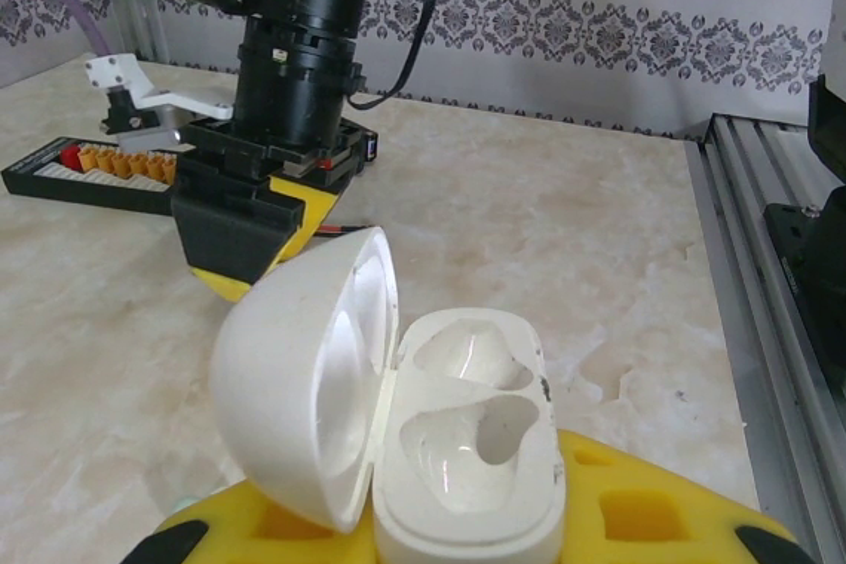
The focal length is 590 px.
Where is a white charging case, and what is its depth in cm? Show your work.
Location: (443, 419)
Edges: (253, 286), (558, 546)
Apparent size = √((558 - 253)² + (546 - 286)²) = 401 px
Physical size ≈ 4.3 cm
Distance from the camera = focal length × physical size / apparent size = 590 × 4.3 / 401 = 6.3 cm
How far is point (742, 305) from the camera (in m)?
0.41
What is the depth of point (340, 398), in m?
0.06
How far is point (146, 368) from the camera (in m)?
0.31
